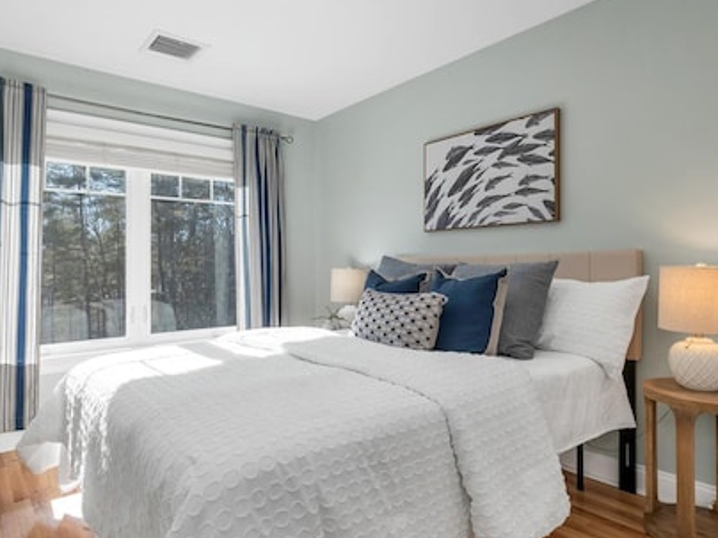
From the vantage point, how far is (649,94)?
7.74ft

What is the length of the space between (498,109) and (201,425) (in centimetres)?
253

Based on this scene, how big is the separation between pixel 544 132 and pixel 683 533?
195 cm

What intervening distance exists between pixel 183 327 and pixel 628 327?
296 cm

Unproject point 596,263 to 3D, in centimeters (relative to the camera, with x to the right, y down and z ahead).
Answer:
(117, -3, 245)

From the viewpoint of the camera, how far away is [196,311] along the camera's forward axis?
3725 mm

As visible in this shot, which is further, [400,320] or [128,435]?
[400,320]

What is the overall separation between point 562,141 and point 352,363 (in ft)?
5.69

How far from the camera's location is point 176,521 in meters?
0.96

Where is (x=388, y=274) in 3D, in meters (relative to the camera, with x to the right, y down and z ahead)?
(0.17, 0.03, 2.99)

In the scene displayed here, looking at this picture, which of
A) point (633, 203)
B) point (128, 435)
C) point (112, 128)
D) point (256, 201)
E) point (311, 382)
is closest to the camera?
point (128, 435)

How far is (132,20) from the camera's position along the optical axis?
256 cm

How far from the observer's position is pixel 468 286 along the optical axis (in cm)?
229

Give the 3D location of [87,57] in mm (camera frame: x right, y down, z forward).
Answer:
(-1756, -1364, 2978)

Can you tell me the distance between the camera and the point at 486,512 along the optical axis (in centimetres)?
141

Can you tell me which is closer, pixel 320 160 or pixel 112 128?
pixel 112 128

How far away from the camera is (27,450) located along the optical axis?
2.02m

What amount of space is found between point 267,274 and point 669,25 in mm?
2951

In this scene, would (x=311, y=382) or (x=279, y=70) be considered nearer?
(x=311, y=382)

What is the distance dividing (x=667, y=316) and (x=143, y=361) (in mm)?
2139

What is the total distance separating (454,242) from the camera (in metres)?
3.20

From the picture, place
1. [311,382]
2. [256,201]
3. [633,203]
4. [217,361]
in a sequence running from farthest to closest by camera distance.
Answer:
[256,201], [633,203], [217,361], [311,382]

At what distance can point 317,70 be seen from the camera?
3.31 m
